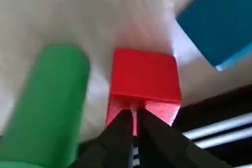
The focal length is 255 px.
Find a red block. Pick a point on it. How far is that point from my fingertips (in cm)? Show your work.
Where the fingertips would meet: pixel (136, 120), depth ≈ 10.9 cm
Red block: pixel (146, 82), depth ≈ 11.1 cm
Ahead = object depth − fingertip depth = 11.1 − 10.9 = 0.2 cm
Right of the fingertips ≈ 0.5 cm
Down from the fingertips ≈ -1.6 cm
Distance = √(ahead² + right² + down²) = √(0.2² + 0.5² + (-1.6)²) = 1.7 cm
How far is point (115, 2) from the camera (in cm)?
11.0
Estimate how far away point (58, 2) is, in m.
0.11
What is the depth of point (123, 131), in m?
0.08
